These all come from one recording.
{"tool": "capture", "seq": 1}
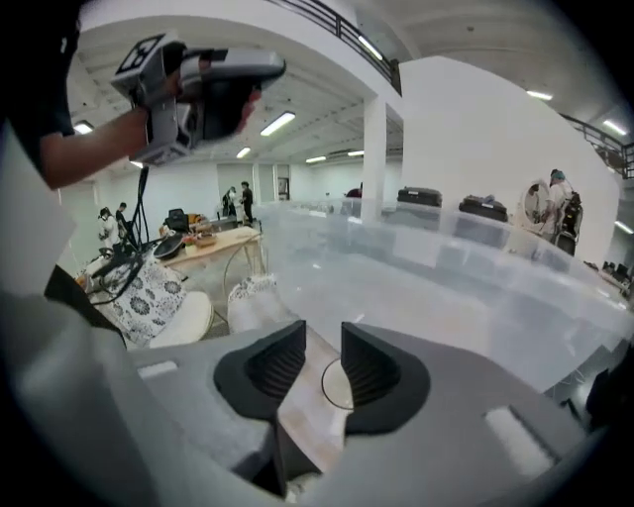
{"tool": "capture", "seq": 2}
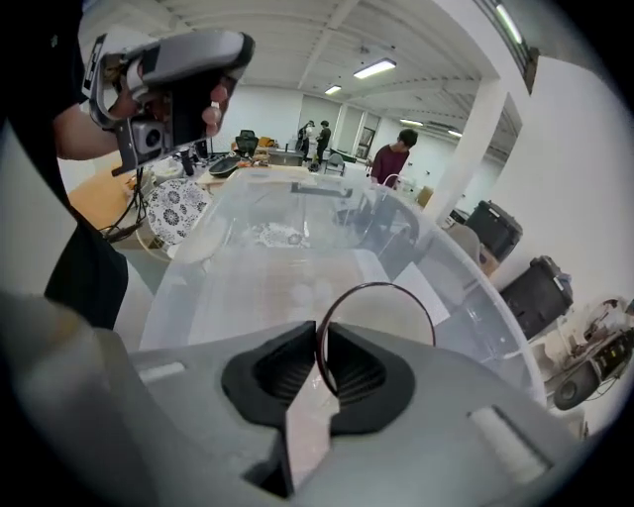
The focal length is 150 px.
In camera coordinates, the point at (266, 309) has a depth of 0.36 m.
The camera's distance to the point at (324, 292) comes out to 0.43 m.
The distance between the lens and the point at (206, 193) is 0.76 m.
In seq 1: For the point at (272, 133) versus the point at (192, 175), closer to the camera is the point at (272, 133).
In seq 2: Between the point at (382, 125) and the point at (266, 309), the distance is 7.08 m.
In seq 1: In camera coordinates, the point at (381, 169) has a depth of 1.83 m.
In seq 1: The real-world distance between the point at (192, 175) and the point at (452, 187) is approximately 6.98 m.
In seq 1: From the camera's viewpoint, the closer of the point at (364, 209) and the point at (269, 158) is the point at (364, 209).
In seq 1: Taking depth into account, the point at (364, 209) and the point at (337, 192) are 5.99 m apart.
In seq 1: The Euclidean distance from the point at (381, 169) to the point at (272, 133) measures 3.19 m.
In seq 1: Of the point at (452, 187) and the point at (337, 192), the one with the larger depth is the point at (337, 192).
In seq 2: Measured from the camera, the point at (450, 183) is 1.25 m away.
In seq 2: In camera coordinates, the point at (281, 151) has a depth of 2.81 m.
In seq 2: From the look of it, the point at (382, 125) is 4.60 m from the camera.
